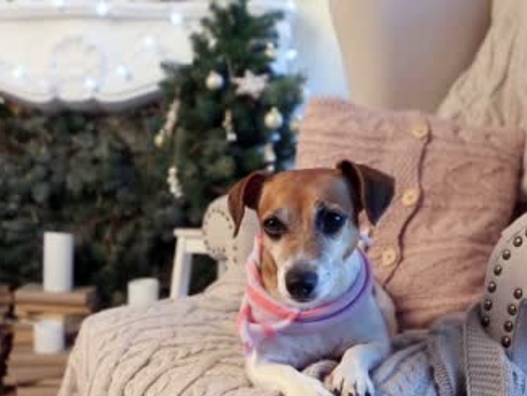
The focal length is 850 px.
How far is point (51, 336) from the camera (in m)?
2.479
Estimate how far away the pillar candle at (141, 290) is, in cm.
248.8
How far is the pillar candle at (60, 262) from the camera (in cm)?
254.3
